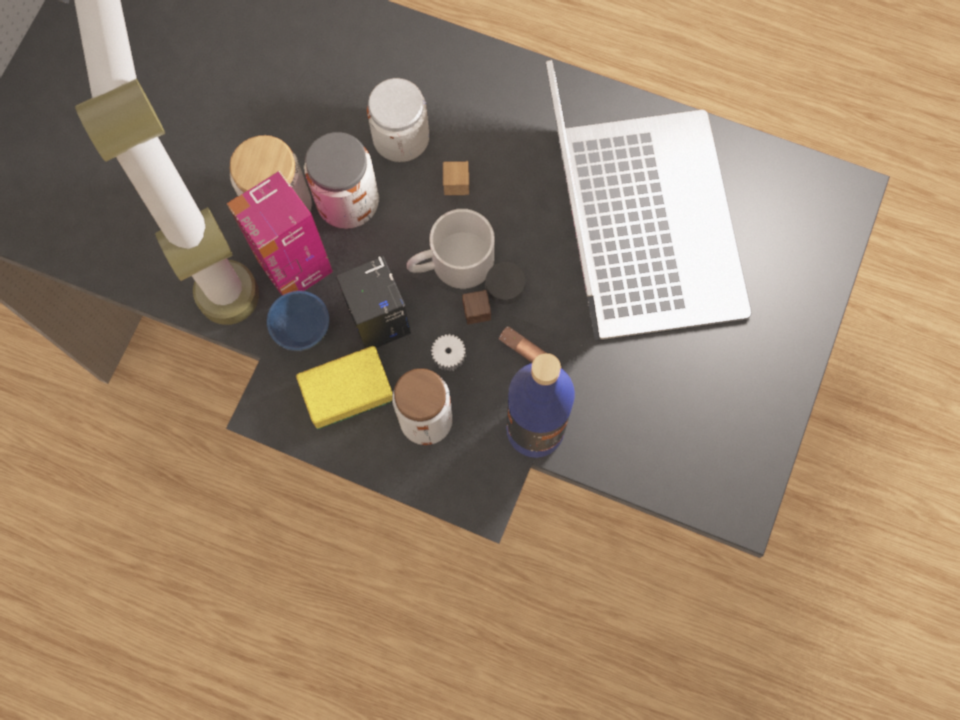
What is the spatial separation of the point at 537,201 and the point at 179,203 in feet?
1.695

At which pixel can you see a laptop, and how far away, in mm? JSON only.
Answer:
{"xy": [651, 223], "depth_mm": 1578}

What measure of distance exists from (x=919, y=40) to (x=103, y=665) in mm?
2206

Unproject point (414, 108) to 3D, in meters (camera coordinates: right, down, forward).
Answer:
(-0.087, -0.333, 1.530)

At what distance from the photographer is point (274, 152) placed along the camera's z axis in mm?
1480

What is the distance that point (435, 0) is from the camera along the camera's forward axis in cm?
265.8

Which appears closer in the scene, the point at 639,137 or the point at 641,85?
the point at 639,137

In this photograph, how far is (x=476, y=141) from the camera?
1.629m

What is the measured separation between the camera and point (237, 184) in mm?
1470

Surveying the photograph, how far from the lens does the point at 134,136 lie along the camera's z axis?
1202 mm

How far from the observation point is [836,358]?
2416 mm

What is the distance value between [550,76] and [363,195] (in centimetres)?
28.8

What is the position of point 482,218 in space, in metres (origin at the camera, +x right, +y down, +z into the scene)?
(0.003, -0.185, 1.515)

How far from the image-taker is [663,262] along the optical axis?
1564mm

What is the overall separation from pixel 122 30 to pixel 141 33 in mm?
448

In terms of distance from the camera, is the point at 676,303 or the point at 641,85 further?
the point at 641,85

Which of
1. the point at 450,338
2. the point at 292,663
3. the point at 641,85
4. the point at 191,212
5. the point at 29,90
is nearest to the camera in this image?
the point at 191,212

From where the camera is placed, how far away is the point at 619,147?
1.611m

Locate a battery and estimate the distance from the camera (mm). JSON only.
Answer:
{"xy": [520, 344], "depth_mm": 1522}
